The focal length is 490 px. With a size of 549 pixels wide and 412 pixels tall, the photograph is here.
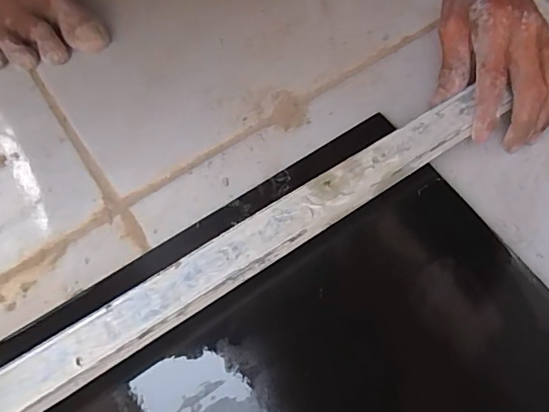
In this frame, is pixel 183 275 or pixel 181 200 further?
pixel 181 200

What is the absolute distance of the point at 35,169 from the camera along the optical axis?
1.281 feet

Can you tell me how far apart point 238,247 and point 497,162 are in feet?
0.644

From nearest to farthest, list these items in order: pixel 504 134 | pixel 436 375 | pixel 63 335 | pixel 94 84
pixel 63 335 → pixel 504 134 → pixel 94 84 → pixel 436 375

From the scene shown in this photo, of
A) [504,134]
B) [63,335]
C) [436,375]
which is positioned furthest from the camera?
[436,375]

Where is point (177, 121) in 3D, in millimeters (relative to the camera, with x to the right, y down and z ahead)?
(-69, -65, 398)

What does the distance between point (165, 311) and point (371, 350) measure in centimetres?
41.2

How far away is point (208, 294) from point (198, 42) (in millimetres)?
238

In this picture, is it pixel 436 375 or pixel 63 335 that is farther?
pixel 436 375

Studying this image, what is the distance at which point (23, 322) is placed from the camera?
339 mm

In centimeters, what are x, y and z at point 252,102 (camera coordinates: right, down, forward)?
(-1.4, -8.2, 39.5)

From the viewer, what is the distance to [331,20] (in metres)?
0.428

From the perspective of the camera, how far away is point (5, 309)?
0.345m

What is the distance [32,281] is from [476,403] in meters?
0.506

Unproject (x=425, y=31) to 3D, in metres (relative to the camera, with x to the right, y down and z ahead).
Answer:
(0.131, -0.151, 0.400)

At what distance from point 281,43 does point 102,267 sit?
22.6 centimetres

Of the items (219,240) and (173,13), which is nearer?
(219,240)

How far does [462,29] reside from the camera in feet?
1.064

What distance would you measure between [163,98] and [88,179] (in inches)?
3.35

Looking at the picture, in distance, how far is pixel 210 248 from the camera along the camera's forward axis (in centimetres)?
30.6

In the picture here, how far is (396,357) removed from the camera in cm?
61.8

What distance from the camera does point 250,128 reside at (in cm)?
38.4

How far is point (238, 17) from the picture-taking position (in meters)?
0.444
